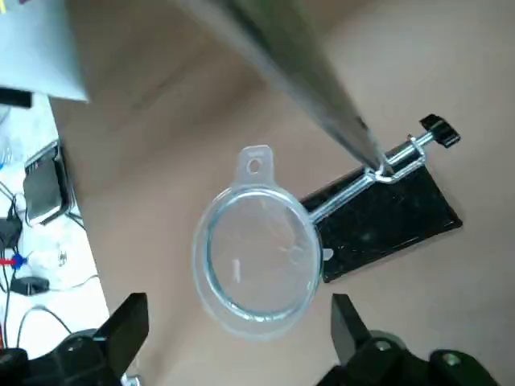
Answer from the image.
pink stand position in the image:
not in frame
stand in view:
yes
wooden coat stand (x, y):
no wooden coat stand visible
